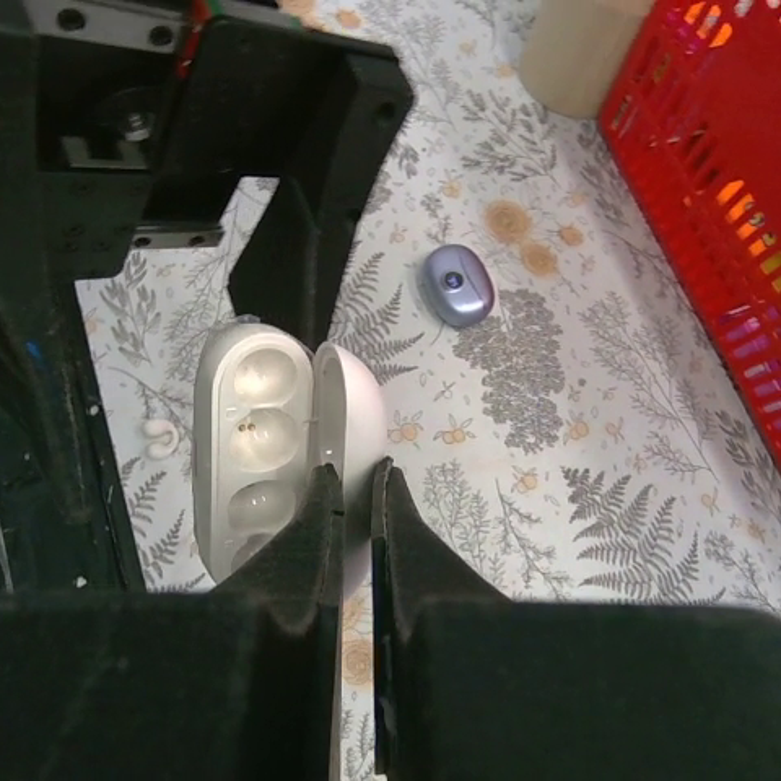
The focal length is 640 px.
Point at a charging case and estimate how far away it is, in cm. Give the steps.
Pixel: (279, 414)
Opposite edges: (194, 449), (376, 463)
Span in the image = √((376 − 194)² + (463 − 449)²) = 183 px
Real span ≈ 4.3 cm
Distance from the camera = focal length × real span / span in the image = 640 × 4.3 / 183 = 15.0 cm
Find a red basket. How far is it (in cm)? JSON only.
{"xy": [746, 114], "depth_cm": 40.8}
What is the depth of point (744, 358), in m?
0.48
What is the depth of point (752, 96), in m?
0.40
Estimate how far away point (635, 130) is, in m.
0.52
